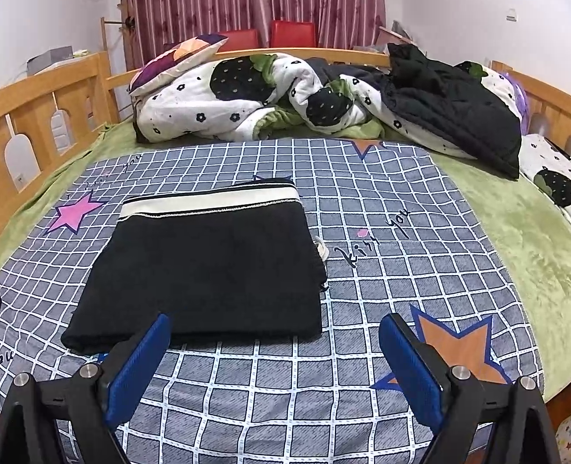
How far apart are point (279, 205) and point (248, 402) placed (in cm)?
26.4

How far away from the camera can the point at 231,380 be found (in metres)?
0.248

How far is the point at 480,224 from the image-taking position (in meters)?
0.434

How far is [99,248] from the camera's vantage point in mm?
410

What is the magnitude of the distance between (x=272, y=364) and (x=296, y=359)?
0.026m

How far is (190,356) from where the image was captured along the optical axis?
10.64 inches

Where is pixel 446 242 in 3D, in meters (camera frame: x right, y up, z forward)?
(0.280, -0.017, 0.413)

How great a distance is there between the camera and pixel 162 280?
31.0cm

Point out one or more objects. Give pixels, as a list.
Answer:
- small pillow (568, 191)

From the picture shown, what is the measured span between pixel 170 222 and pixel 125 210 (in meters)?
0.117

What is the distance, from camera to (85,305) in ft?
0.911

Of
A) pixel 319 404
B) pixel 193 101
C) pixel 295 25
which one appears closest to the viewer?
pixel 319 404

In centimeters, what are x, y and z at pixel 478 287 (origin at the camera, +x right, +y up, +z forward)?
(29.4, -8.1, 33.1)

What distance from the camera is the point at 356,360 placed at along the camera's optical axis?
265mm

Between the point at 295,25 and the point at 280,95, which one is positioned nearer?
the point at 280,95

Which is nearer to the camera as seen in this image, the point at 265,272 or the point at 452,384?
the point at 452,384

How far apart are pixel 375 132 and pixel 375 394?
74.6cm

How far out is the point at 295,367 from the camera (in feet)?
0.864
